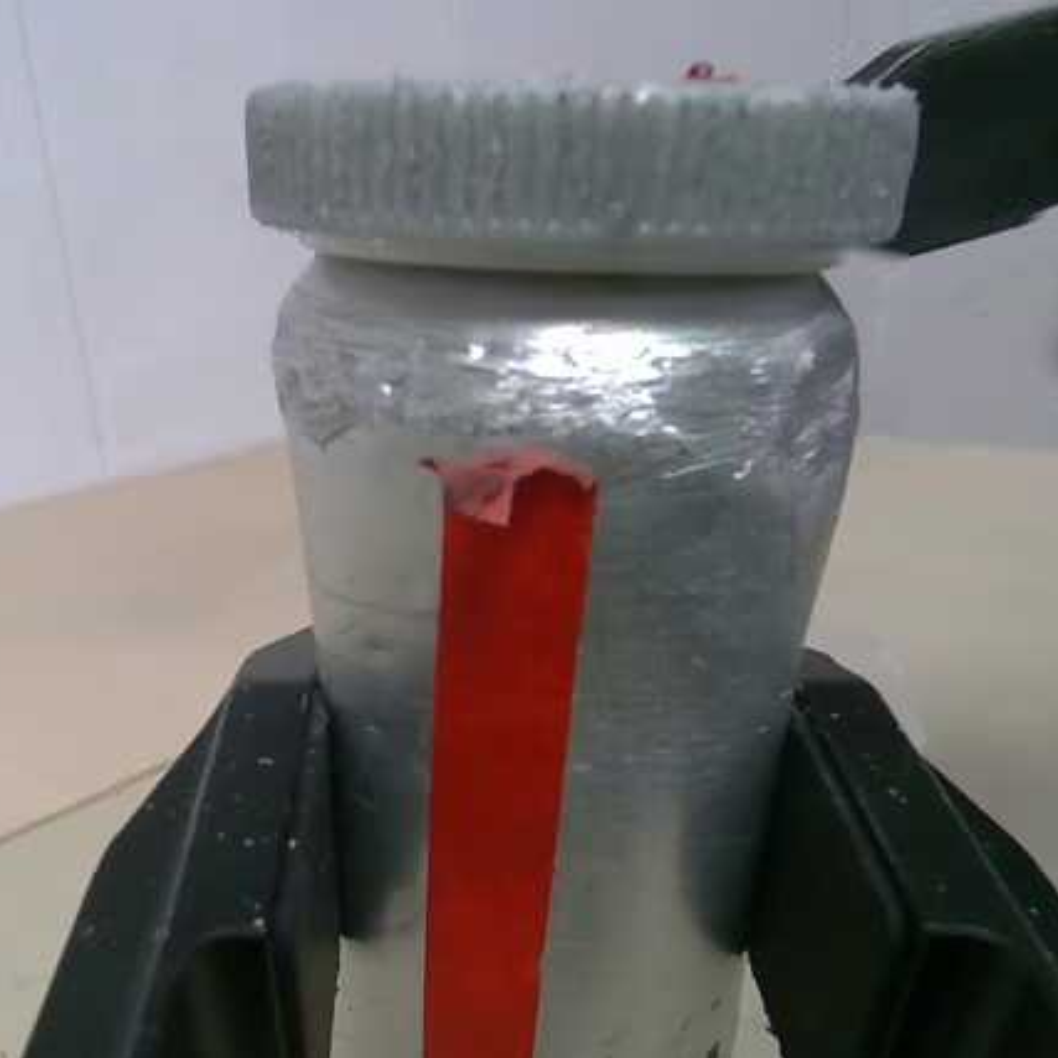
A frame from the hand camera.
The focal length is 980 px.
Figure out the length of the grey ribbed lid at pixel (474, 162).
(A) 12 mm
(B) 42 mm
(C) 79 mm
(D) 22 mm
B

